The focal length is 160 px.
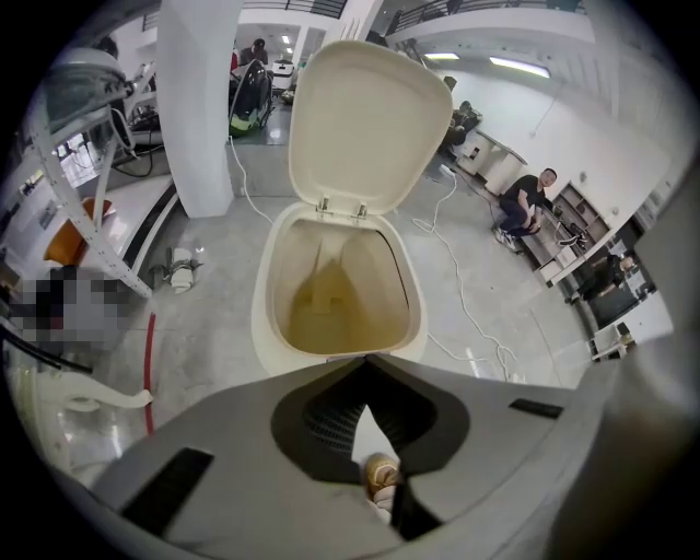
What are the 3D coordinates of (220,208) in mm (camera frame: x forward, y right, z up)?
(611, -663, 320)

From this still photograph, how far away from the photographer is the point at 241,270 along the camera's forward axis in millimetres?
542

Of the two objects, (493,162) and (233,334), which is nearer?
(233,334)

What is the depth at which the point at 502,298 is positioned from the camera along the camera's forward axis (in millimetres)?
960

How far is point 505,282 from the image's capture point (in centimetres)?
109.8

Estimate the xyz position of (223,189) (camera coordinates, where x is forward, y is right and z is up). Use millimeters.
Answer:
(597, -648, 409)

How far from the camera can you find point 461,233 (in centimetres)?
125.6

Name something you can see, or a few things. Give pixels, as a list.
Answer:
- lid (368,119)

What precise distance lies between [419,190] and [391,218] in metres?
0.297

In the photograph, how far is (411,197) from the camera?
1050mm

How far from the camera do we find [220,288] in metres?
0.482

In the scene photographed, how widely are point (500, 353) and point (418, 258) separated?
0.700 m

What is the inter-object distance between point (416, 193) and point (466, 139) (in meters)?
2.679

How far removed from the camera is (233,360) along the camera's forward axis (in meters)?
0.386

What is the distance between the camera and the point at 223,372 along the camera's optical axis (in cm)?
35.8

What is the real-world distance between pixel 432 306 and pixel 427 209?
823 mm

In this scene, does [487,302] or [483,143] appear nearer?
[487,302]

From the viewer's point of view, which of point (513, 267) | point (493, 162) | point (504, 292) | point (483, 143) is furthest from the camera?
point (493, 162)
